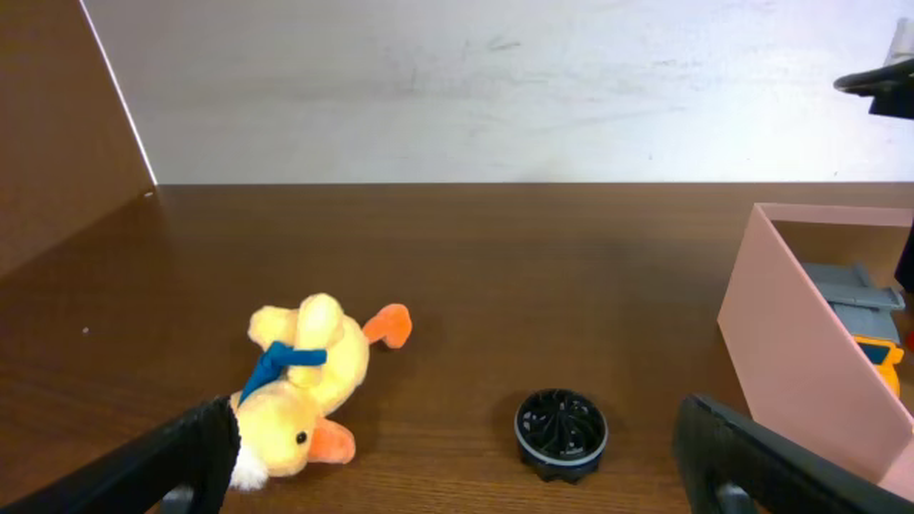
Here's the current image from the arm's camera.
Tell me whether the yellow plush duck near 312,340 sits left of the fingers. yes
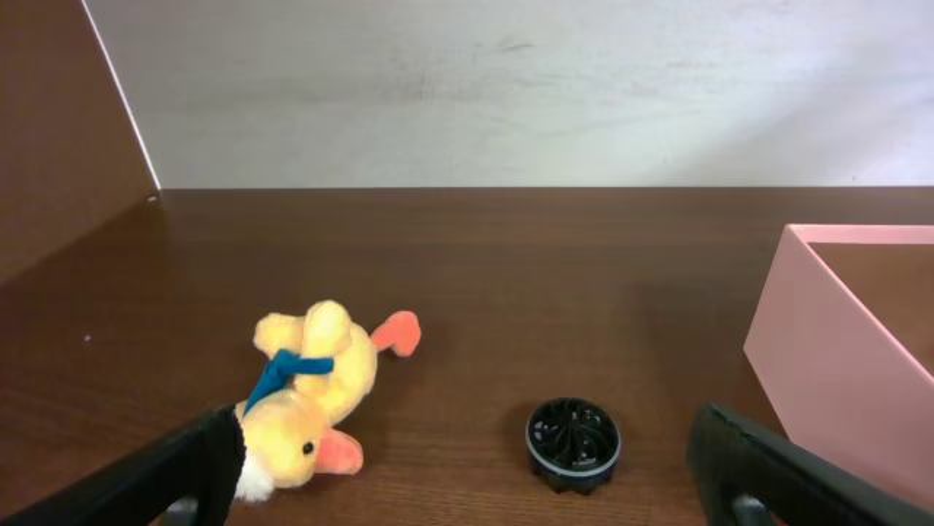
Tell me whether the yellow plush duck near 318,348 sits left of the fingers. yes
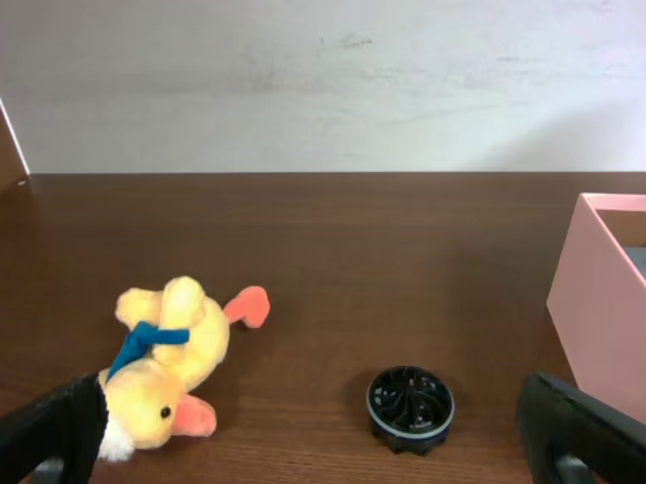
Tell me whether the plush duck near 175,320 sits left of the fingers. yes
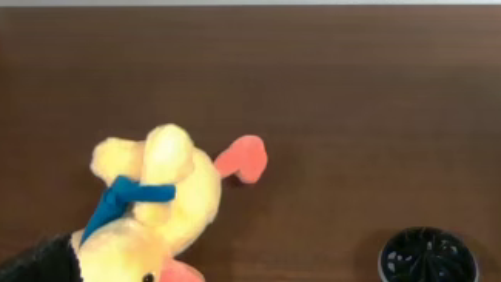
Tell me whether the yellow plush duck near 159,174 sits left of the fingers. yes
